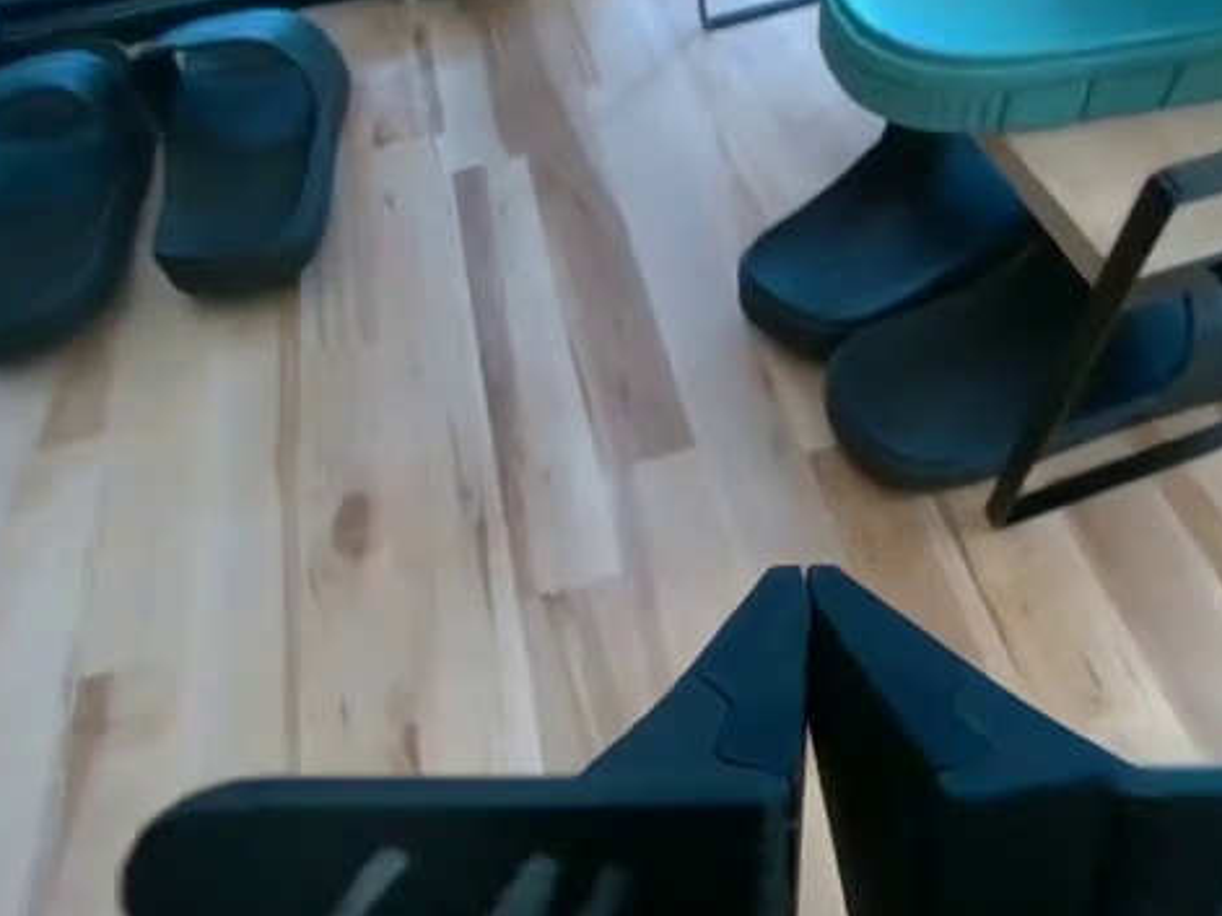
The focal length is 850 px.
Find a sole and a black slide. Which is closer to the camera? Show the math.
Sole: at (966, 94), depth ≈ 24.1 cm
Black slide: at (245, 79), depth ≈ 50.5 cm
Comparison: 24.1 < 50.5
Closer: sole
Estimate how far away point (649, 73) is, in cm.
53.1
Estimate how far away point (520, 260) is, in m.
0.447
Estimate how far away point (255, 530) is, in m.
0.367
